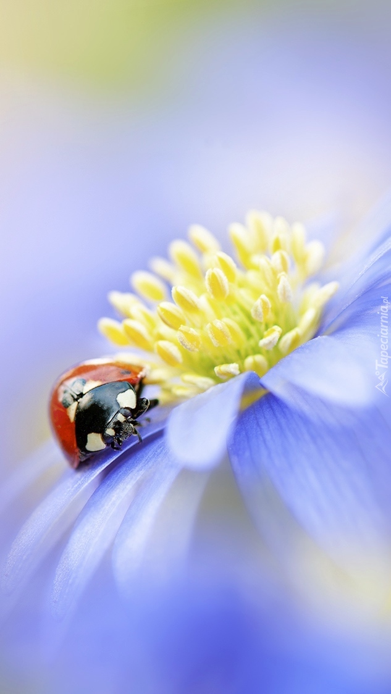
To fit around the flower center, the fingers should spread 1.2 cm.
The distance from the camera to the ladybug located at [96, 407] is 5.1 cm.
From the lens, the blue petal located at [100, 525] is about 4.6 cm away.
